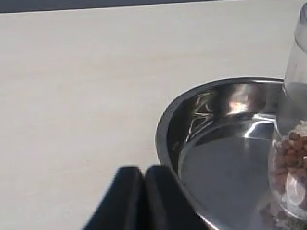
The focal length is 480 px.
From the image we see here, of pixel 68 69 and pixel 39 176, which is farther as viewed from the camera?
pixel 68 69

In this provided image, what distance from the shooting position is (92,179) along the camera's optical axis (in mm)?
391

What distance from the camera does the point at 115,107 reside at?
480 mm

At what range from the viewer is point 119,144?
0.431 metres

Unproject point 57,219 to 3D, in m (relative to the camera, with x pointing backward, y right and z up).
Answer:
(-0.353, -0.069, -0.075)

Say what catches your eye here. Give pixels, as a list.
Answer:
- steel dish (217,106)

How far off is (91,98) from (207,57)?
175 millimetres

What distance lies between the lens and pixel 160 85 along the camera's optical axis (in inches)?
20.65

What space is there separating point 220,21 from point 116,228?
24.99 inches

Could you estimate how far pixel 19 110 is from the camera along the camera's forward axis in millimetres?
458

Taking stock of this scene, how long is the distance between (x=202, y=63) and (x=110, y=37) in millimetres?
126

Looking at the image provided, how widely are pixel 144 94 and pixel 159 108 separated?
0.091ft

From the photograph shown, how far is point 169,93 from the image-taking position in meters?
0.513

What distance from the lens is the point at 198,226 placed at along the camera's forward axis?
0.086 m

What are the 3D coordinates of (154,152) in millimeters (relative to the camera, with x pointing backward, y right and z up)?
(-427, 1, -33)

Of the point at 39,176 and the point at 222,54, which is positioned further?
the point at 222,54

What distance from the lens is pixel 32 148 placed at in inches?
16.31
